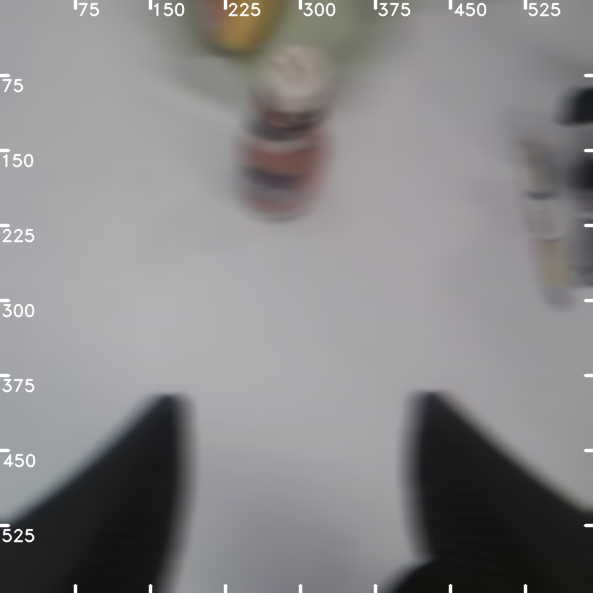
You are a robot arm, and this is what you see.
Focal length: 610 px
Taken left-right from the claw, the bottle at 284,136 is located 5mm to the left.
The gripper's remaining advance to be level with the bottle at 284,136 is 259mm.
